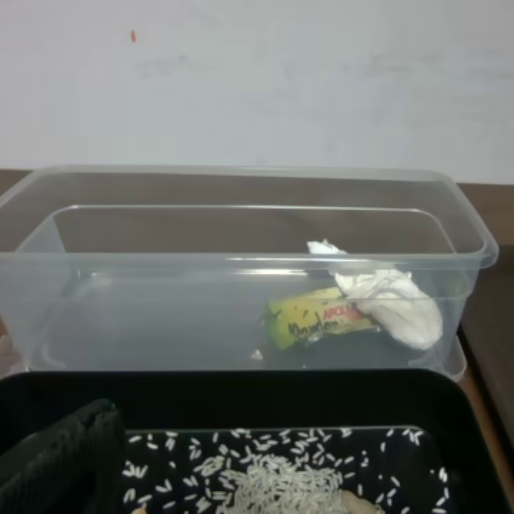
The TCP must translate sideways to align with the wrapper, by 0.6cm left.
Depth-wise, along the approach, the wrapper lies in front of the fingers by 17.1cm.
